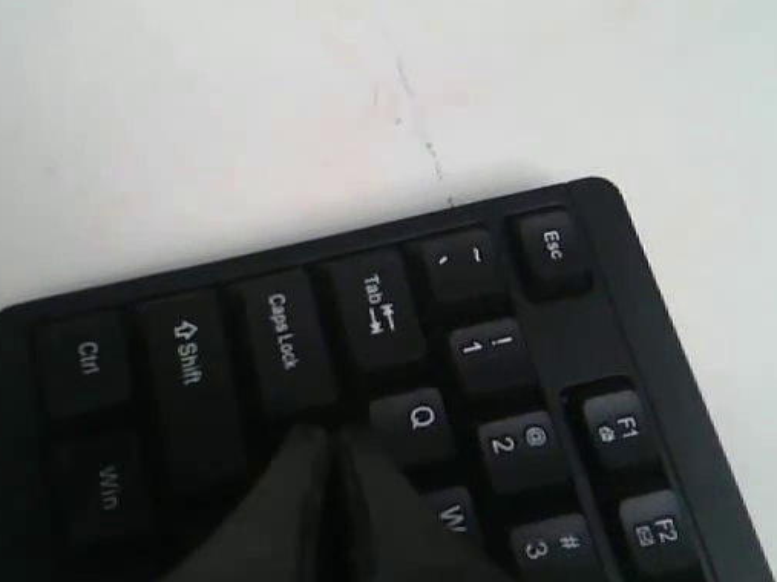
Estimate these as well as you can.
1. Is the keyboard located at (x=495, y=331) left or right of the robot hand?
right
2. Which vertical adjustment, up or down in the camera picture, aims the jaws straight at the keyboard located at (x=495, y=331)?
up
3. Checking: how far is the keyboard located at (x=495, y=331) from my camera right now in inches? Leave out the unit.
6
